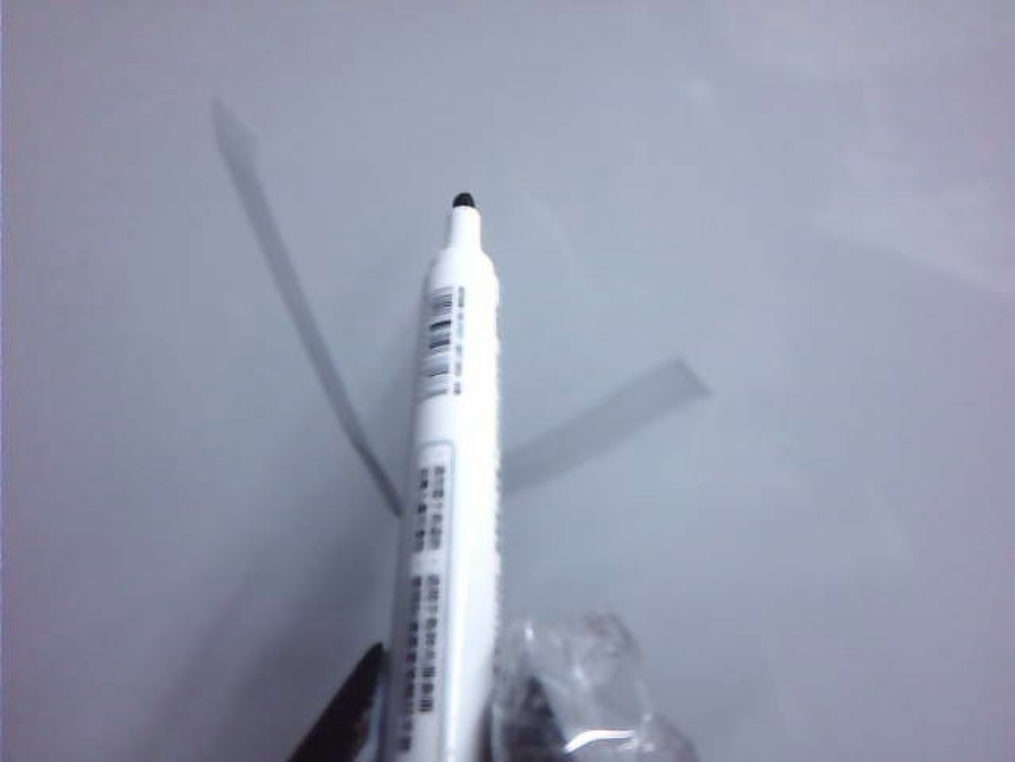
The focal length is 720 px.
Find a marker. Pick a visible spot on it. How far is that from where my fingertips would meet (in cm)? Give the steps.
Where the fingertips would meet: pixel (449, 659), depth ≈ 9.6 cm
Marker: pixel (446, 618), depth ≈ 9.5 cm
Forward = object depth − fingertip depth = 9.5 − 9.6 = -0.1 cm
Right of the fingertips ≈ 0.0 cm
Down from the fingertips ≈ -0.6 cm
Straight-line distance = √(forward² + right² + down²) = √((-0.1)² + 0.0² + (-0.6)²) = 0.6 cm
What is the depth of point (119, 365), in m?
0.213
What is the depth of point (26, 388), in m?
0.221
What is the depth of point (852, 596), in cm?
19.5
